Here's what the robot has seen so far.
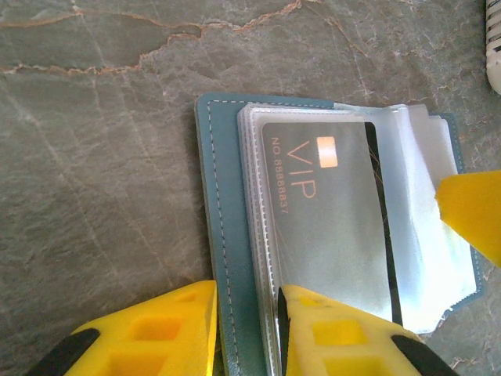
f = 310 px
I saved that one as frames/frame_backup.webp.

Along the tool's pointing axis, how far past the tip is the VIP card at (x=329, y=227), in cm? 2.2 cm.
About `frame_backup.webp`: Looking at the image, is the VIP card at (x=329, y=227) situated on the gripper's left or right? Right.
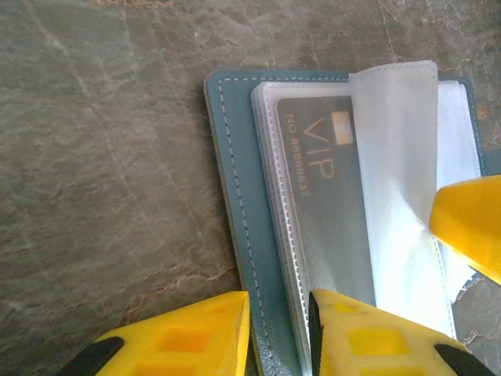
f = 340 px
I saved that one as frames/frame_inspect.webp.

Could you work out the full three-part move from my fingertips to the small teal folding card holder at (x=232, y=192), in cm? 1.2 cm to the left, 2.9 cm up, 1.4 cm forward.
